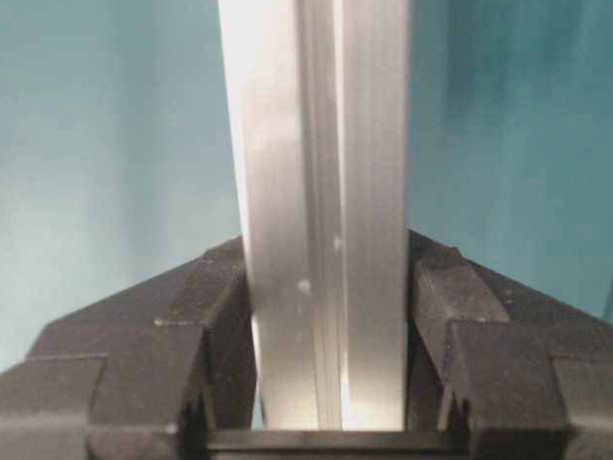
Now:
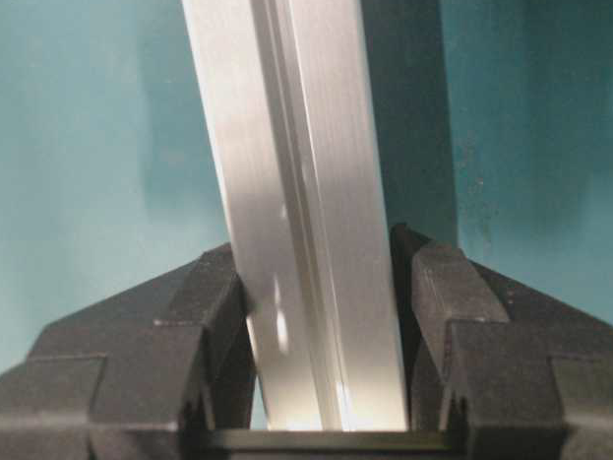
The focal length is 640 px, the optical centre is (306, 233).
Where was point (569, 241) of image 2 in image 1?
[439, 138]
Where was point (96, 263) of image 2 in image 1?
[175, 86]
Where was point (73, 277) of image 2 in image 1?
[159, 91]
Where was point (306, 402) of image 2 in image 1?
moved
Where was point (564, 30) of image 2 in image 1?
[461, 19]
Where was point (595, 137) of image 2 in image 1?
[465, 83]
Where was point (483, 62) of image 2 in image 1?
[416, 26]
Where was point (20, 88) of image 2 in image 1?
out of view
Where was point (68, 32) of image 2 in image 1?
out of view
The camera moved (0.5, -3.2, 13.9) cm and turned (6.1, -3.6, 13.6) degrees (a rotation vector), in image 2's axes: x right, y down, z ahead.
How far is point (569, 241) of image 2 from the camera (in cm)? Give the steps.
Same point in image 1: (439, 138)
Lens distortion: small
Corrected for the turn = (439, 138) rotated by (-6.1, 3.6, -13.6) degrees = (461, 172)
Parallax in x = 461 - 569 = -108 px
Pixels from centre = 461 - 306 = 155 px
Depth = (focal length · move right - pixels from centre · move ahead) / parallax = (640 · 0.5 - 155 · 13.9) / (-108) = (320 - 2154.5) / (-108) = -1834.5 / (-108) = 17.0 cm
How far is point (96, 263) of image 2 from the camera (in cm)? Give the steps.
Same point in image 1: (175, 86)
Lens distortion: small
Corrected for the turn = (175, 86) rotated by (-6.1, 3.6, -13.6) degrees = (196, 186)
Parallax in x = 196 - 96 = 100 px
Pixels from centre = 196 - 306 = -110 px
Depth = (focal length · move right - pixels from centre · move ahead) / parallax = (640 · 0.5 - (-110) · 13.9) / 100 = (320 - (-1529)) / 100 = 1849 / 100 = 18.5 cm
